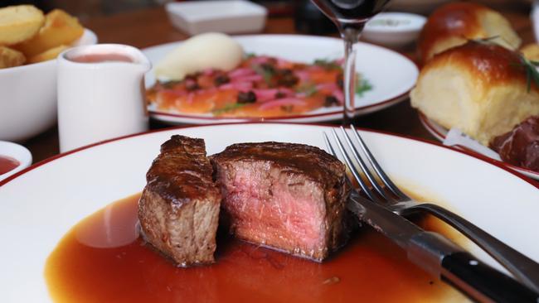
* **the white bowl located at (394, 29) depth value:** 93.4 cm
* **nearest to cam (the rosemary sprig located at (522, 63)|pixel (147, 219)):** Pixel (147, 219)
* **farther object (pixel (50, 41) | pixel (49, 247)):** Pixel (50, 41)
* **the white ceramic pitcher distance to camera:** 60.8 cm
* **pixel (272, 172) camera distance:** 50.3 cm
